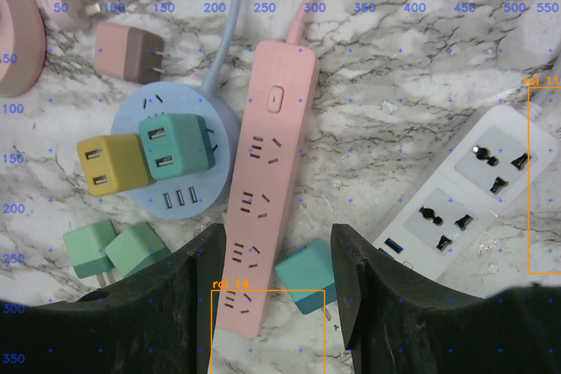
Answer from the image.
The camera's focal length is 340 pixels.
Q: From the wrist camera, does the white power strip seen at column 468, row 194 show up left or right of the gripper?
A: right
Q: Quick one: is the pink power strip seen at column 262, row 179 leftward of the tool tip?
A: yes
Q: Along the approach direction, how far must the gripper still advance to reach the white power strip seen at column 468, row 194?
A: 2.0 in
